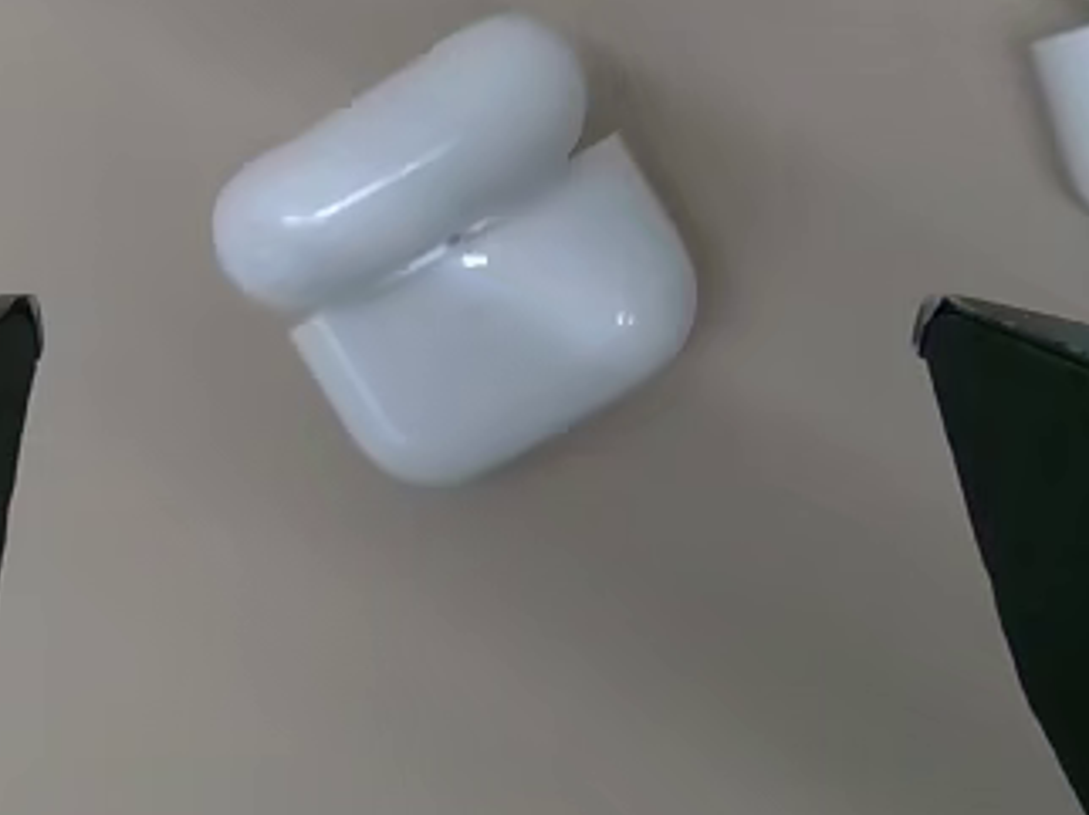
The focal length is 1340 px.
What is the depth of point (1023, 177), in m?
0.159
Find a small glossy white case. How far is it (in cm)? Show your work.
Position in the image: (481, 285)
Opposite edges: (359, 99), (568, 427)
Apparent size = √((568 − 359)² + (427 − 99)²) = 389 px
Physical size ≈ 4.6 cm
Depth = focal length × physical size / apparent size = 1340 × 4.6 / 389 = 15.8 cm
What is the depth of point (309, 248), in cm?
14.8
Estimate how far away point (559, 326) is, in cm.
15.4
